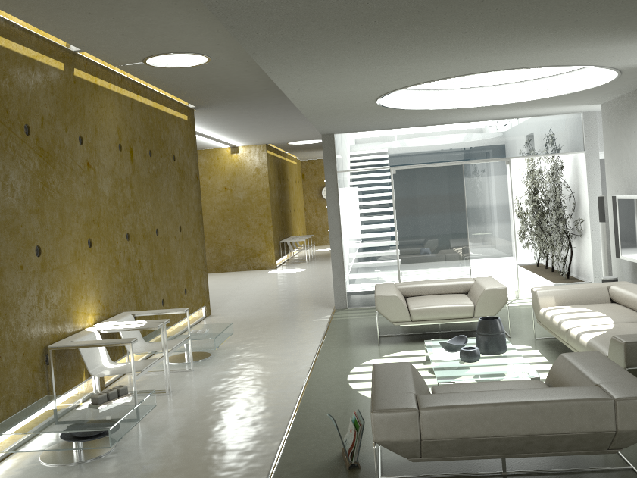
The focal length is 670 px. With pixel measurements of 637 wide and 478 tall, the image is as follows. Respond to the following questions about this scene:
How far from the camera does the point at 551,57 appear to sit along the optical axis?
543cm

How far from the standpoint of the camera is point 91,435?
15.2 ft

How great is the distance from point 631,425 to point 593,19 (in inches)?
98.3

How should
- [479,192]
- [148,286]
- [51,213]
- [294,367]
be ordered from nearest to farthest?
[51,213]
[294,367]
[148,286]
[479,192]

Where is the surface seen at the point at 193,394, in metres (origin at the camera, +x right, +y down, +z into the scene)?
(-1.15, 1.43, 6.22)

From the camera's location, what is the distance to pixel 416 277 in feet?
33.6

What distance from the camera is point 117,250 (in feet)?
23.6

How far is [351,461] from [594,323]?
9.50ft

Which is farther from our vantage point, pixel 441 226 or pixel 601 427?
pixel 441 226

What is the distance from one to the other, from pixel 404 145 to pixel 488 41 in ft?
18.1

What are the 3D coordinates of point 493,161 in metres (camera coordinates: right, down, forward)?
(2.62, -1.16, 10.02)

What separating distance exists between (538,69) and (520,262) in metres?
7.89

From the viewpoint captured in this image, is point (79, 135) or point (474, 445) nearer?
point (474, 445)

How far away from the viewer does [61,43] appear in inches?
244

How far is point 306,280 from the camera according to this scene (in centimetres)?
1453

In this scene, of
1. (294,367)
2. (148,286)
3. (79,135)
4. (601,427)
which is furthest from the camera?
(148,286)

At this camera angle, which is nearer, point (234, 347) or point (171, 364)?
point (171, 364)

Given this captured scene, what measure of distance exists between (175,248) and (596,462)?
21.1 feet

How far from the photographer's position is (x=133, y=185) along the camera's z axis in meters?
7.81

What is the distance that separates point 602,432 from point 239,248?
14.8 meters

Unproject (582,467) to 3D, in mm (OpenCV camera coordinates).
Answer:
(1550, 1341, 3976)

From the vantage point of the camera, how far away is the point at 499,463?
4134mm

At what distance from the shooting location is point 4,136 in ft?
16.9
